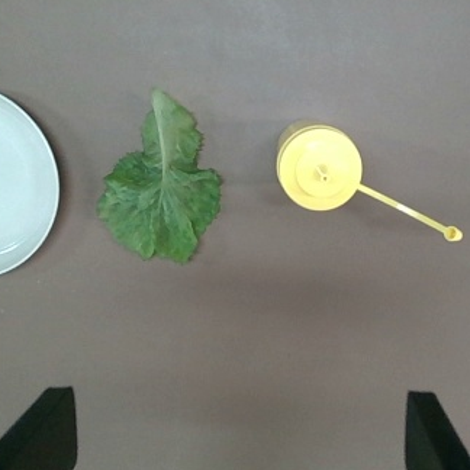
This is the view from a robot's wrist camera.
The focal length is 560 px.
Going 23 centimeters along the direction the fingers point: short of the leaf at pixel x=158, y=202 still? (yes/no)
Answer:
yes
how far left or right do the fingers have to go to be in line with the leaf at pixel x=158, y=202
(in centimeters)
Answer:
11.0 centimeters left
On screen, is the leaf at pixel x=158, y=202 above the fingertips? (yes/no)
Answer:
yes
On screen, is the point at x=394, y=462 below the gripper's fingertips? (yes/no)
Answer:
yes
